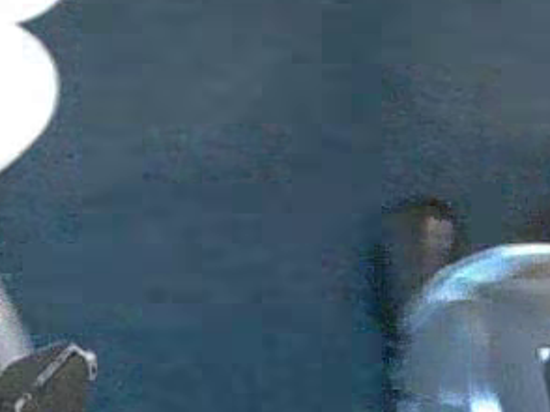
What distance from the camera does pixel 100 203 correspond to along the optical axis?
673 millimetres

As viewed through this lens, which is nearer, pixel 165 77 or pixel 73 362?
pixel 73 362

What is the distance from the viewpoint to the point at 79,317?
0.674 metres

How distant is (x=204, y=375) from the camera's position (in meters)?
0.675

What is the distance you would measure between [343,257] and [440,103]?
0.518 ft

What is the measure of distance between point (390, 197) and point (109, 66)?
0.271 m

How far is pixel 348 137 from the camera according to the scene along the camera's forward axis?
0.675m

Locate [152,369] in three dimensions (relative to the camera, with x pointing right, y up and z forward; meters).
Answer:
(-0.110, -0.147, 0.675)

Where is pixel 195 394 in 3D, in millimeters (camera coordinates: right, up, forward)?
(-72, -169, 675)

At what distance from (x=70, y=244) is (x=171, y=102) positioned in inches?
6.06

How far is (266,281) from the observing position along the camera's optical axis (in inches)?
26.59

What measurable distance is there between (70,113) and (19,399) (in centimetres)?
61.6

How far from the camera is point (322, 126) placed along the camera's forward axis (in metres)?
0.675

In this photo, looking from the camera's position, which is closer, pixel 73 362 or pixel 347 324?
pixel 73 362

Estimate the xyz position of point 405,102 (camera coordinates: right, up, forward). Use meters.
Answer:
(0.113, 0.090, 0.675)

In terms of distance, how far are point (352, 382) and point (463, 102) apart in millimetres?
265

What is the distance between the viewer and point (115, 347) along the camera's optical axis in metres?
0.674

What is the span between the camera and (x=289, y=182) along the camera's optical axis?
2.216 feet

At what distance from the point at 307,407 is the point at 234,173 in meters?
0.219

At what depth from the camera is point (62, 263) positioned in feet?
2.208
